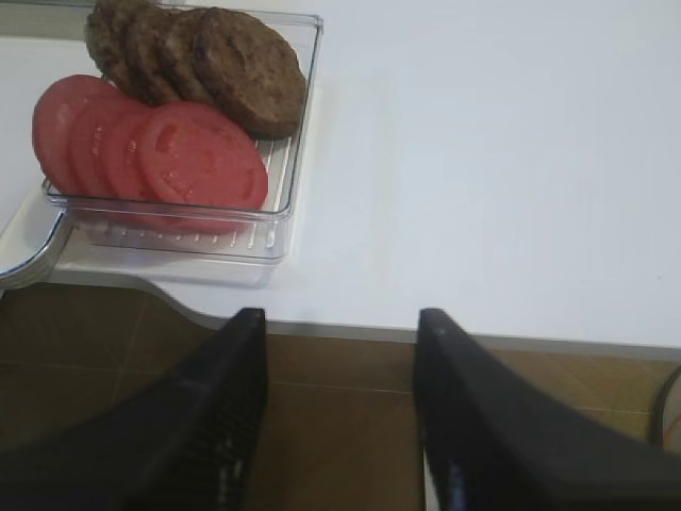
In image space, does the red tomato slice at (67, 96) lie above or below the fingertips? above
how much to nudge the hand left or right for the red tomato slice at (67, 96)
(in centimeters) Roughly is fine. 15 cm to the left
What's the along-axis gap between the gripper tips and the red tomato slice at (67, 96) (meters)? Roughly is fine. 0.20 m
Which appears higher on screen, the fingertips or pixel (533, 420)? the fingertips
